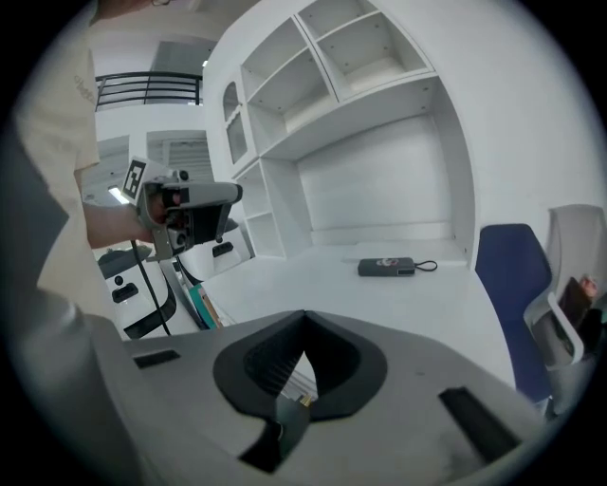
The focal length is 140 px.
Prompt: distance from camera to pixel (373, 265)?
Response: 396 mm

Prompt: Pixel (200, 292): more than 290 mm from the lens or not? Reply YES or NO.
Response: YES

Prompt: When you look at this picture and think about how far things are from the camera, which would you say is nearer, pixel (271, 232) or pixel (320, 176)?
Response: pixel (320, 176)

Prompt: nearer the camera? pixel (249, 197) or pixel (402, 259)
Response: pixel (402, 259)

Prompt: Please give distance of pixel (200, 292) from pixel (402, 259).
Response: 977 mm

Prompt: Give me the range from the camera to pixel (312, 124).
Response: 408 mm

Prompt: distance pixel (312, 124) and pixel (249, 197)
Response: 584 mm

